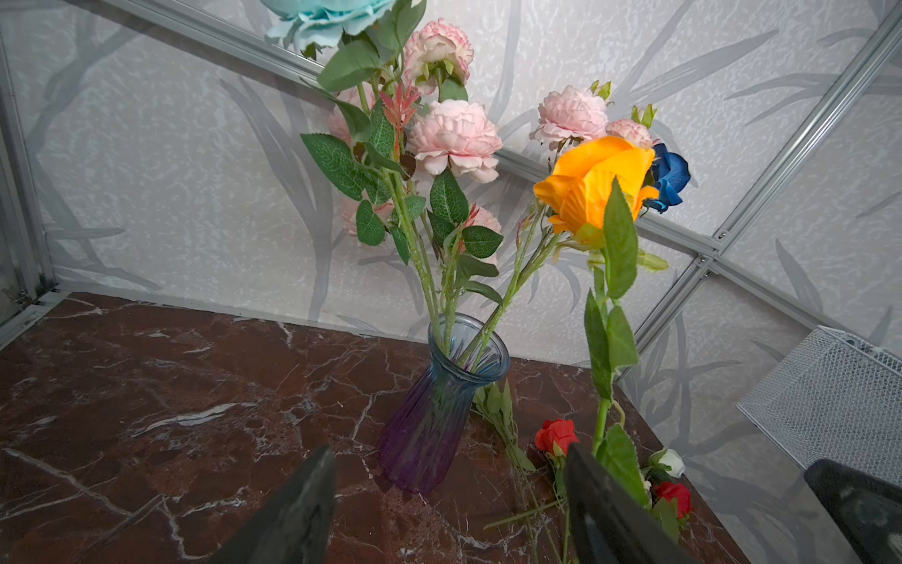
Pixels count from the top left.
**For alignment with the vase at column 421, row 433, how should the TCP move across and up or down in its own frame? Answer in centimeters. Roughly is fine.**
Left: 3 cm / down: 24 cm.

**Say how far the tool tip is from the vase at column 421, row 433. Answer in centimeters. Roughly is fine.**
31 cm.

